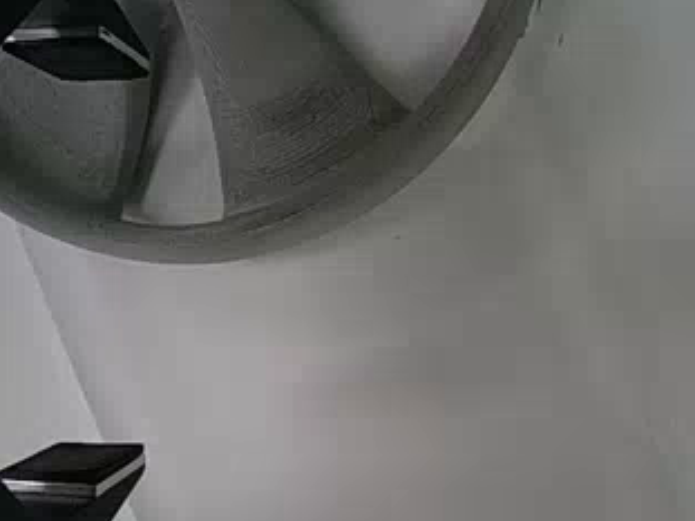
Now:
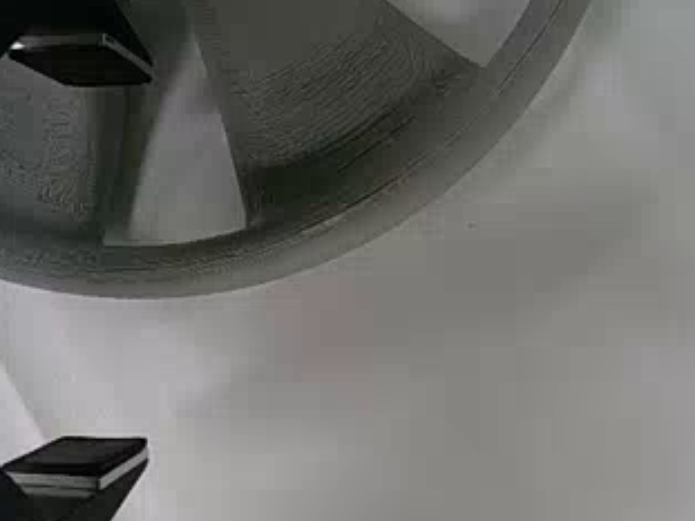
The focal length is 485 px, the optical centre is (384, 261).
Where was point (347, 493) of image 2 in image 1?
[277, 427]
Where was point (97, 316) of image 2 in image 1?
[112, 266]
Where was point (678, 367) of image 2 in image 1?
[545, 375]
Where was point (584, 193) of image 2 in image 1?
[491, 225]
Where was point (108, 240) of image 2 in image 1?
[125, 211]
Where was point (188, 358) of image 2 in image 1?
[174, 308]
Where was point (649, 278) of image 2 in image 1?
[533, 300]
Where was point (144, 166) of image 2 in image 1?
[158, 158]
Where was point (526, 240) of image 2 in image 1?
[439, 256]
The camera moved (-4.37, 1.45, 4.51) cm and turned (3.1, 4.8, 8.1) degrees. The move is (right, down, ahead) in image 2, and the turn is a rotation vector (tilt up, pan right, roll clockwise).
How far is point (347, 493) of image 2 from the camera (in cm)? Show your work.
Same point in image 1: (277, 427)
Lens distortion: small
Corrected for the turn = (277, 427) rotated by (-3.1, -4.8, -8.1) degrees = (258, 478)
Parallax in x = 258 - 347 = -89 px
Pixels from centre = 258 - 384 = -126 px
Depth = (focal length * move right - pixels from centre * move ahead) / parallax = (485 * (-4.37) - (-126) * 4.51) / (-89) = (-2119.45 - (-568.26)) / (-89) = -1551.19 / (-89) = 17.4 cm
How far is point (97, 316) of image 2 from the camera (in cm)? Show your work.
Same point in image 1: (112, 266)
Lens distortion: small
Corrected for the turn = (112, 266) rotated by (-3.1, -4.8, -8.1) degrees = (60, 337)
Parallax in x = 60 - 97 = -37 px
Pixels from centre = 60 - 384 = -324 px
Depth = (focal length * move right - pixels from centre * move ahead) / parallax = (485 * (-4.37) - (-324) * 4.51) / (-37) = (-2119.45 - (-1461.24)) / (-37) = -658.21 / (-37) = 17.8 cm
